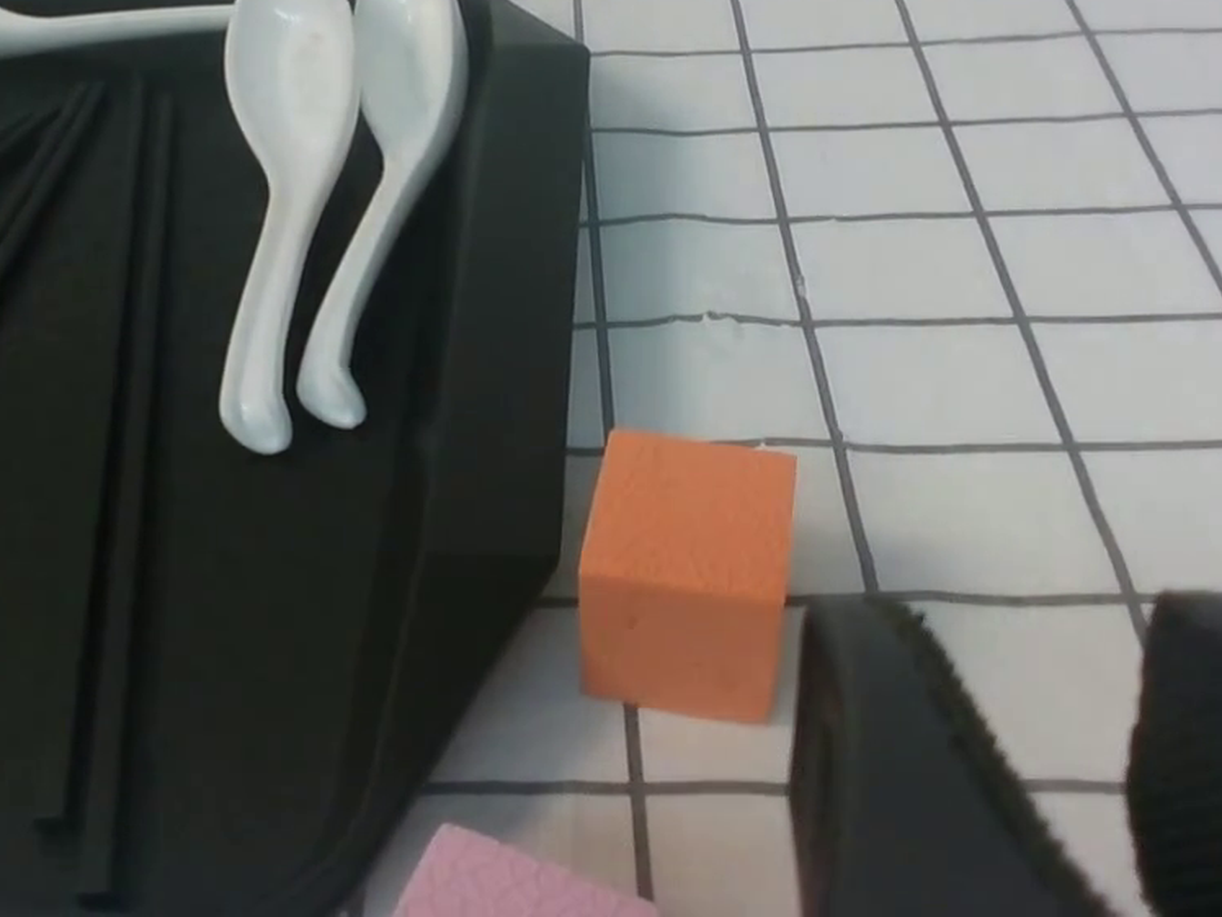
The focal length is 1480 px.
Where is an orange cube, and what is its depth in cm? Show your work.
Pixel: (683, 572)
Opposite edges: (668, 712), (697, 440)
Apparent size = sqrt((697 - 668)^2 + (712 - 440)^2) = 274 px
Physical size ≈ 5.4 cm
Depth = focal length * physical size / apparent size = 1480 * 5.4 / 274 = 29.2 cm
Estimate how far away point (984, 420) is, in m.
0.356
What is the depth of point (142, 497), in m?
0.347
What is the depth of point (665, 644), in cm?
28.0
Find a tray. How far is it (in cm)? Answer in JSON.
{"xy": [479, 280], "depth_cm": 35.5}
